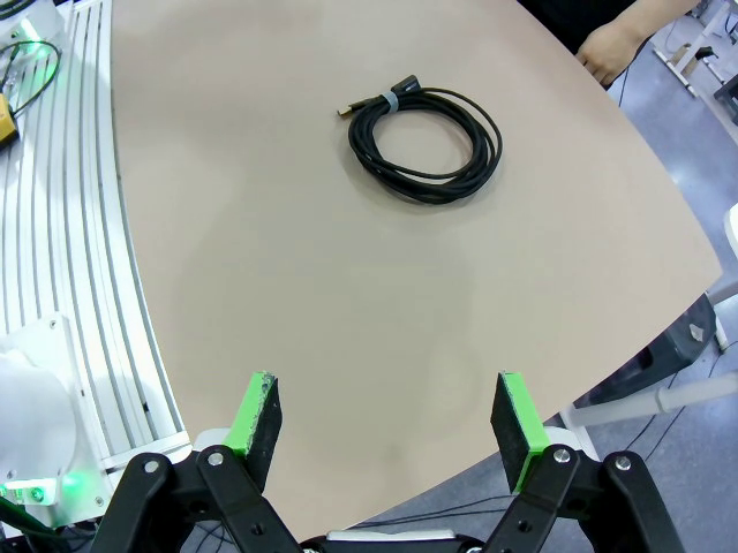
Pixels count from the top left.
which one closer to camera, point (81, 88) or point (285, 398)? point (285, 398)
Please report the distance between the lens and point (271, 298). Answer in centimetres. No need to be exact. approx. 31 centimetres
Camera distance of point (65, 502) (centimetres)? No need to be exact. approx. 32 centimetres
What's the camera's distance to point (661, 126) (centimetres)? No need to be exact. approx. 191 centimetres
